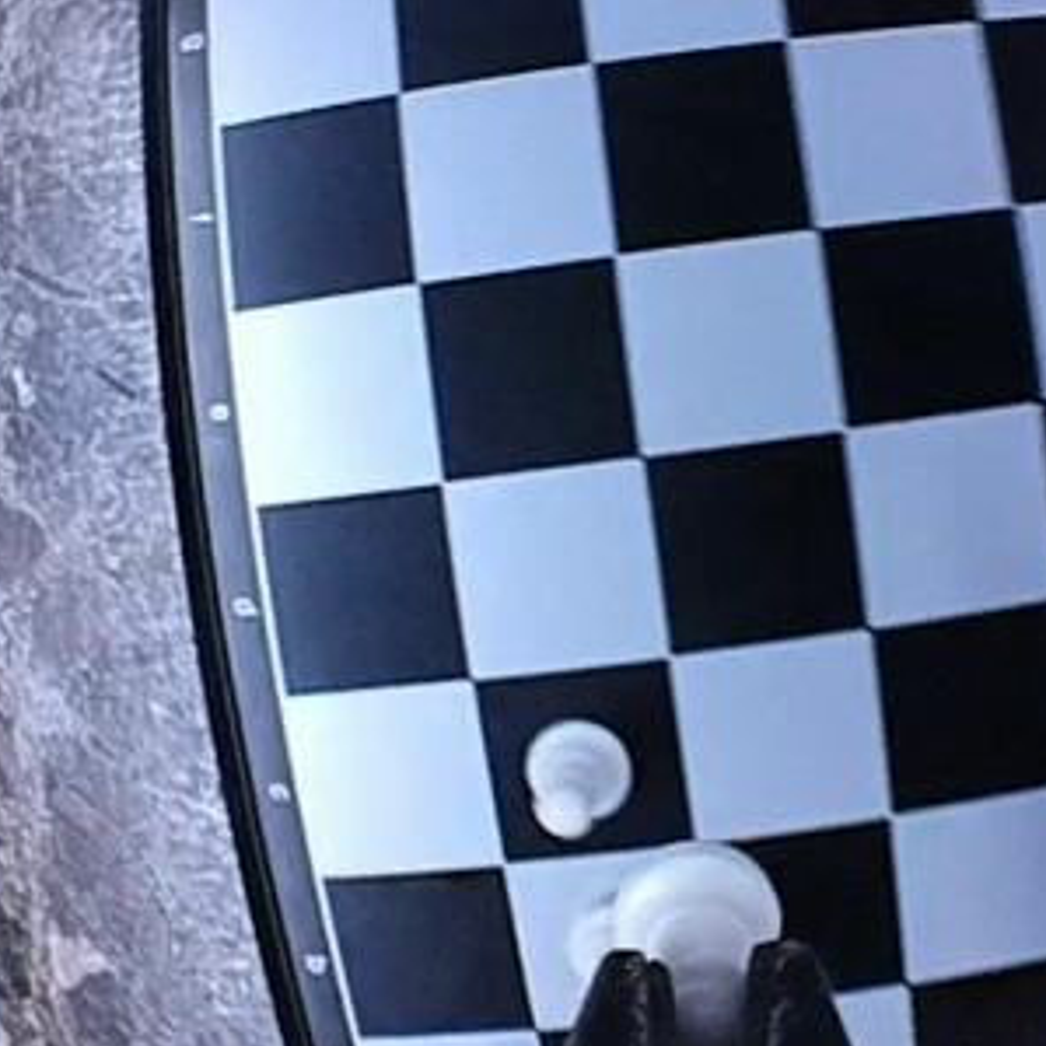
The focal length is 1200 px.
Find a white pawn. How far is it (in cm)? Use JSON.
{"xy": [578, 764], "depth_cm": 17.8}
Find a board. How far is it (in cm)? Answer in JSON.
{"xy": [795, 316], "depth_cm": 18.5}
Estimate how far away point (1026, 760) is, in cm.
18.4
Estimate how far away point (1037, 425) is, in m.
0.185
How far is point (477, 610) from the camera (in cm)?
18.4
